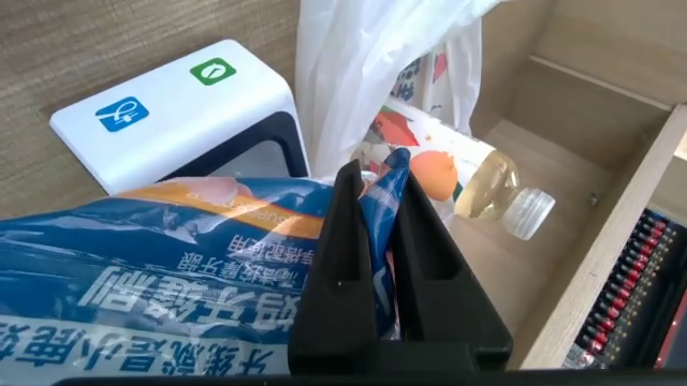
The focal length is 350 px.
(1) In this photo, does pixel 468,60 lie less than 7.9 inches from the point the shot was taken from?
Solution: No
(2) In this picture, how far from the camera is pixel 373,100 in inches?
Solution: 7.6 inches
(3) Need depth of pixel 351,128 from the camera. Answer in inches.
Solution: 7.9 inches
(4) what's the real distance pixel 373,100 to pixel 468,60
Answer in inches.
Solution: 8.0 inches
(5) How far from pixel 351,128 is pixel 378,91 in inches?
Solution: 1.0 inches
